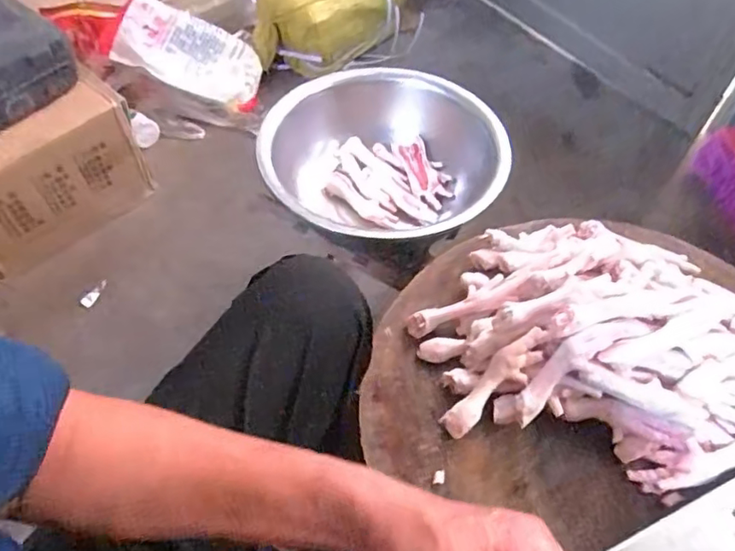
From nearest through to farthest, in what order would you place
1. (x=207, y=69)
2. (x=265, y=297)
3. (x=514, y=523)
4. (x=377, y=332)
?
(x=514, y=523), (x=265, y=297), (x=377, y=332), (x=207, y=69)

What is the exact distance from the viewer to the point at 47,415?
318 mm

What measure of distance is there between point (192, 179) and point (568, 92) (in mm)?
875

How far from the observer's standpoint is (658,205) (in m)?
1.148

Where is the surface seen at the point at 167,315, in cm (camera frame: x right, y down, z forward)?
(-34.7, 6.9, 97.6)

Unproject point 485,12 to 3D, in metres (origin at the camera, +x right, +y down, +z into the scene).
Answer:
(0.294, -0.657, 1.396)

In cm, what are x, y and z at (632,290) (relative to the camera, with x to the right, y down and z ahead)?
(23.8, 1.3, 50.3)

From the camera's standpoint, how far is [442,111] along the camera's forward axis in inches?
31.33

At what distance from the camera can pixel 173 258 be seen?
0.997m

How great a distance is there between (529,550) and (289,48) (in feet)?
3.988

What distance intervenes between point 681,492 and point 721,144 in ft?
2.996

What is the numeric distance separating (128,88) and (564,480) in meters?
1.136

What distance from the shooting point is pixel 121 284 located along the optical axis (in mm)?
993

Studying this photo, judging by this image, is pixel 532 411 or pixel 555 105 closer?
pixel 532 411

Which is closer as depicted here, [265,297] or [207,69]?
[265,297]

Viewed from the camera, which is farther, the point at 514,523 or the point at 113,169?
the point at 113,169

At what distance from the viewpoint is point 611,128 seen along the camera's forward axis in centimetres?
126.2

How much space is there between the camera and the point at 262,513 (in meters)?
0.317

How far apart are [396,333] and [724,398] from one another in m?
0.297

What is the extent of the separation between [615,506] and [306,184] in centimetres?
54.6

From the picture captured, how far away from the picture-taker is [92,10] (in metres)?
1.128

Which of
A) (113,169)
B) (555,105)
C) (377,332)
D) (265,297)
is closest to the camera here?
(265,297)

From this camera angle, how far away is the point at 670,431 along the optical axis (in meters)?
0.472
